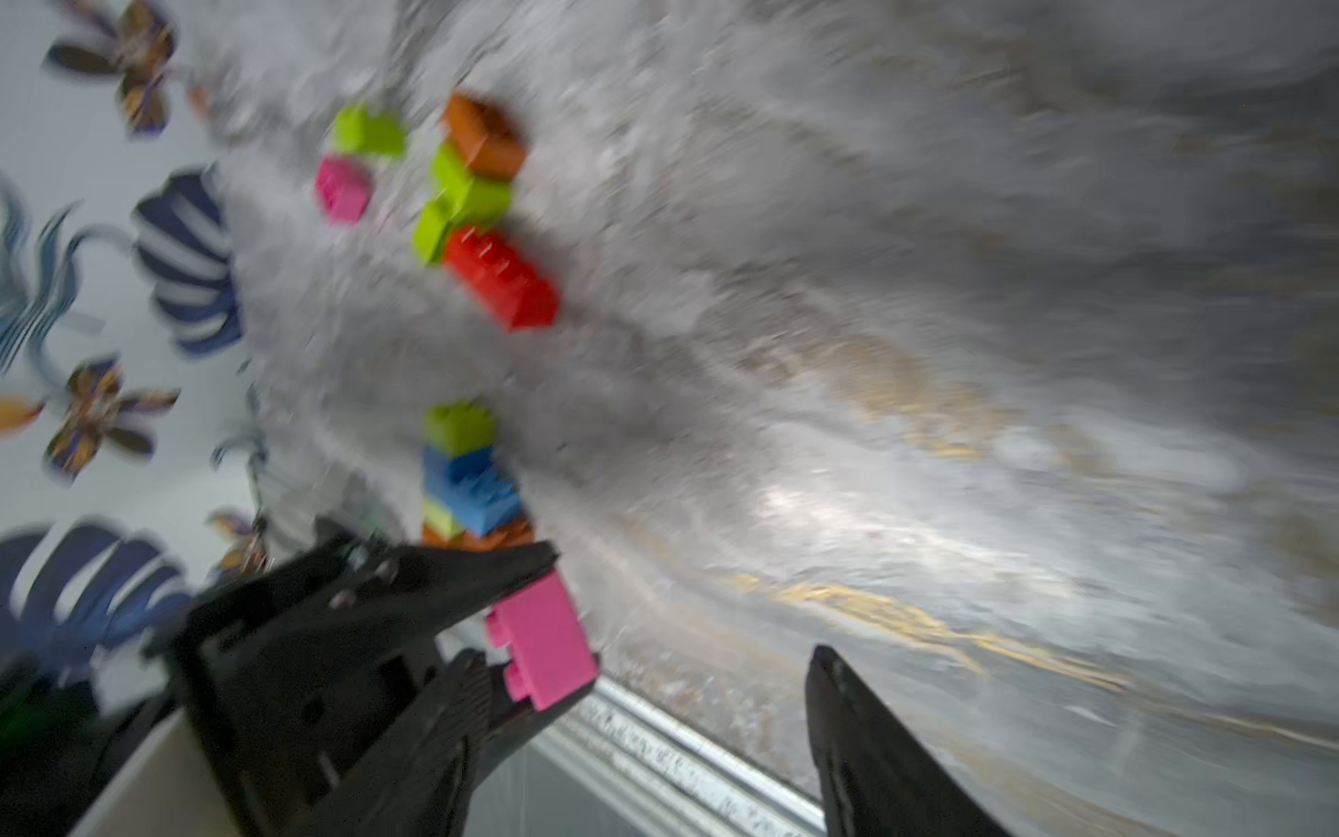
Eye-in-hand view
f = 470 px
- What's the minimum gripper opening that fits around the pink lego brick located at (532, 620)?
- A gripper closing on the pink lego brick located at (532, 620) needs an opening of about 22 millimetres.
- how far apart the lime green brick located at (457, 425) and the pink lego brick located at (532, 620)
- The straight-line distance between the lime green brick located at (457, 425) and the pink lego brick located at (532, 620) is 179 millimetres.
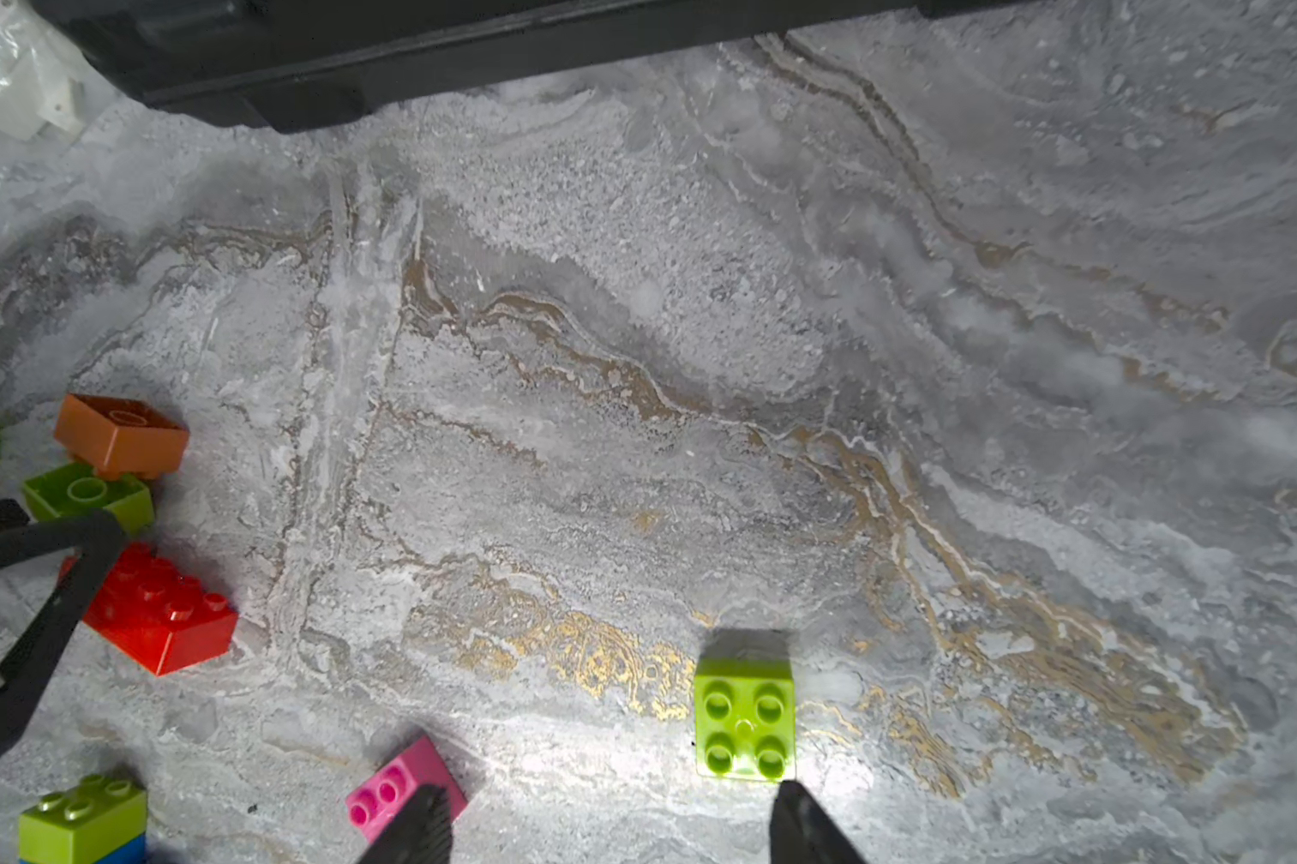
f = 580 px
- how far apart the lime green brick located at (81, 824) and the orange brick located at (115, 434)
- The straight-line distance between the lime green brick located at (81, 824) and the orange brick located at (115, 434) is 158 millimetres.
